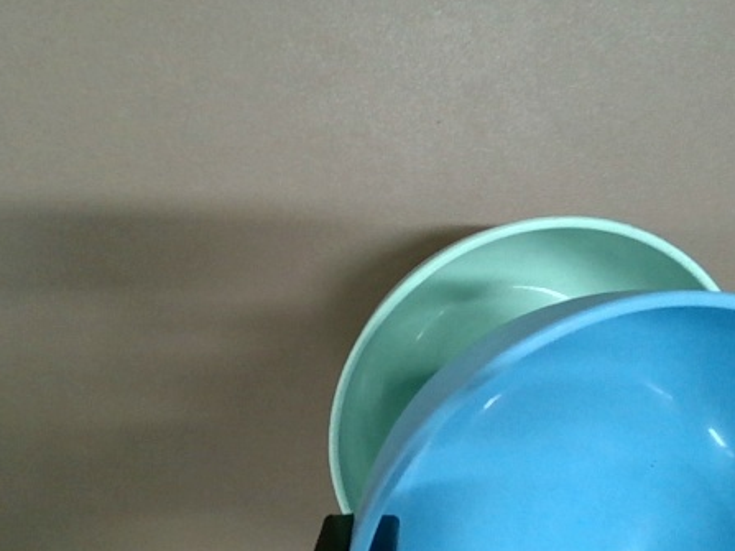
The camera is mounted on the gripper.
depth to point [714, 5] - 221 millimetres
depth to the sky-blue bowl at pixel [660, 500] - 156 millimetres
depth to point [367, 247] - 229 millimetres
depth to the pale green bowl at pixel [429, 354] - 214 millimetres
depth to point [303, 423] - 241 millimetres
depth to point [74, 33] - 206 millimetres
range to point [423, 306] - 208 millimetres
